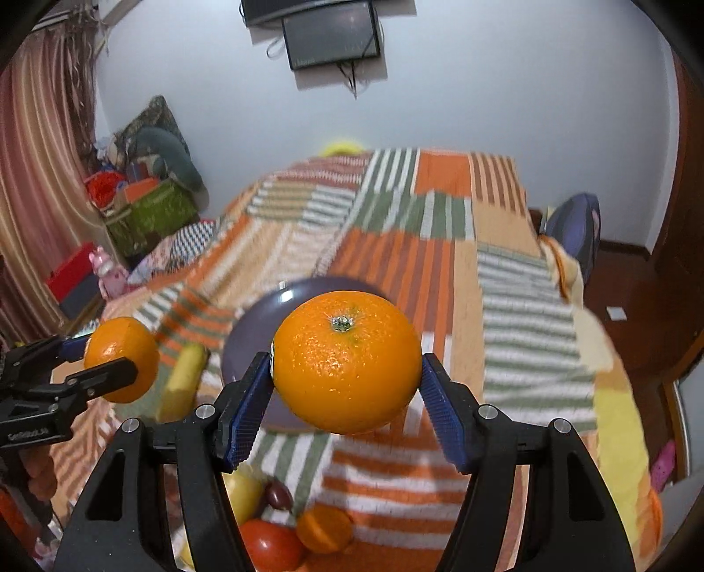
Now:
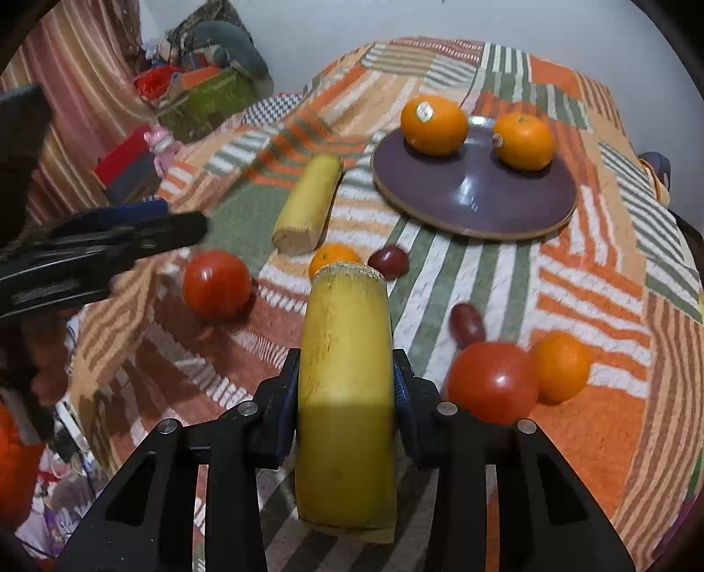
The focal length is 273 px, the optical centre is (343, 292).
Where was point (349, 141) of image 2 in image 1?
[221, 315]
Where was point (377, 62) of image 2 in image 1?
[261, 206]
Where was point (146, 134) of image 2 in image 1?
[91, 255]
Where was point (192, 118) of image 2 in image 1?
[136, 231]
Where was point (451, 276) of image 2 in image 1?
[260, 460]
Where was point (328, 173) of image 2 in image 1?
[192, 364]
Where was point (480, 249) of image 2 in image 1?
[285, 437]
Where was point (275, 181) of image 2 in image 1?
[165, 357]
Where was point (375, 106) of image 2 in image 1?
[251, 266]
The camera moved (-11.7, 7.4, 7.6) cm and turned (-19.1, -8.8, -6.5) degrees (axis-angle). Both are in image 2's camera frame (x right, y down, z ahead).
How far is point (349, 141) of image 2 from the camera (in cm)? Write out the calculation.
In image 1: (221, 315)
Lens distortion: too large to triangulate
Estimated depth: about 28.6 cm
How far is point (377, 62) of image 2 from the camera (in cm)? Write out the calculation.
In image 1: (261, 206)
Lens distortion: too large to triangulate
Estimated depth: about 34.6 cm
